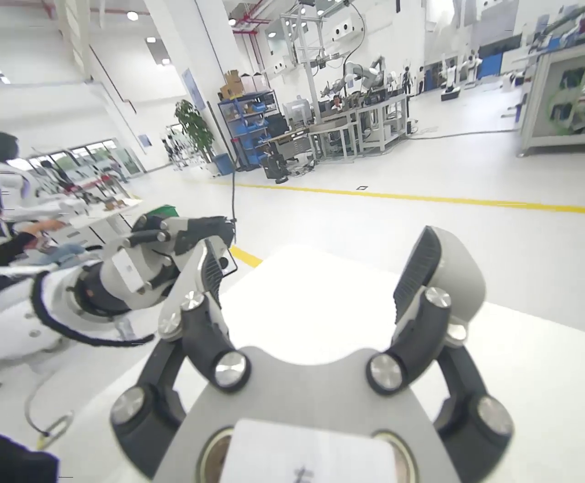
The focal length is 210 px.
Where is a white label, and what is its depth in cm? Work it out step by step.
Position in the image: (311, 450)
Edges: (227, 450), (394, 450)
Apparent span = 394 - 227 = 167 px
Actual span ≈ 3.5 cm
Depth = focal length × actual span / apparent span = 210 × 3.5 / 167 = 4.4 cm
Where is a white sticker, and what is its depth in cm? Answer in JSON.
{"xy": [127, 270], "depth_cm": 18.8}
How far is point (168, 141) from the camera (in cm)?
567.8
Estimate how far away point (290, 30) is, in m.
3.480
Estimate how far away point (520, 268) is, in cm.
116.9
